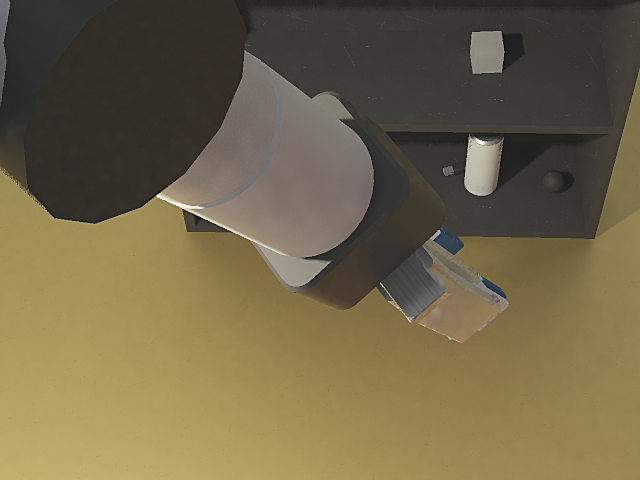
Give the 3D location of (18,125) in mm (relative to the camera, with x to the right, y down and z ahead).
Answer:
(-61, -23, 239)

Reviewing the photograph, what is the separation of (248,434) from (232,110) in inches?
55.86

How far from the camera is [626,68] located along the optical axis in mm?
1557

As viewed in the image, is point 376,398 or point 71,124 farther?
point 376,398

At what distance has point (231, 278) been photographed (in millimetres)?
1845

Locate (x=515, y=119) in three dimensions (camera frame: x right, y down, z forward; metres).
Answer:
(0.276, -0.170, 1.660)

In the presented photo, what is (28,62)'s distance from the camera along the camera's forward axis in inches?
9.27

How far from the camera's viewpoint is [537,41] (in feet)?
5.734

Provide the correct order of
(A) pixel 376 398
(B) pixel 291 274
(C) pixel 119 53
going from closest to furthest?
(C) pixel 119 53, (B) pixel 291 274, (A) pixel 376 398

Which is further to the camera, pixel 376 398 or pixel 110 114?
pixel 376 398

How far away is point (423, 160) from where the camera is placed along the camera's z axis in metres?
1.949

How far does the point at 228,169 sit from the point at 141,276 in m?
1.559

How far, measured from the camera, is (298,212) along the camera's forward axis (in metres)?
0.355

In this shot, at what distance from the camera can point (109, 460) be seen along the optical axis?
1671 mm

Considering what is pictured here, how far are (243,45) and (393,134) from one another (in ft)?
5.580

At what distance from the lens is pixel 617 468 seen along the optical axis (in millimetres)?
1636

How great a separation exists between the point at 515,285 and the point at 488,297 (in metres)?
1.371

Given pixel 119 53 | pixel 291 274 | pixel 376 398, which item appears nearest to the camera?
pixel 119 53

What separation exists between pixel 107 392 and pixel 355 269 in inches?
54.73

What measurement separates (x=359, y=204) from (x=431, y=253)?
0.060 meters

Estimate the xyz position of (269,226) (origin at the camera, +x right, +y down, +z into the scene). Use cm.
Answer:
(-1.5, -0.4, 35.6)

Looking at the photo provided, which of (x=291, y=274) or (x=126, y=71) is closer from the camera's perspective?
(x=126, y=71)

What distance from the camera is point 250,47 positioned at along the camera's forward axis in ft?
5.780
